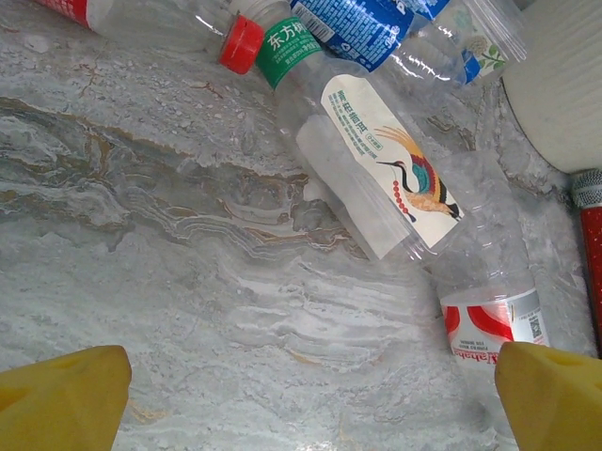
What is the depth value of the crane-labelled bottle at (386, 160)? (Unit: centimeters)
Answer: 22.1 centimetres
how far between the crane-labelled bottle at (386, 160) and the surface at (260, 111)
(Unit: centimeters)
Answer: 9.4 centimetres
Please tell me the depth of the surface at (457, 25) as seen from the camera. (Unit: centimeters)
Answer: 32.2 centimetres
I need the actual distance from the surface at (56, 166) to the surface at (334, 354), not the on-screen one. (Unit: centimeters)
Answer: 19.5 centimetres
Looking at this photo, what's the depth of the surface at (56, 166)? (Unit: centimeters)
Answer: 18.6 centimetres
which of the surface at (334, 354) and the surface at (176, 205) does the camera see from farther away
Answer: The surface at (334, 354)
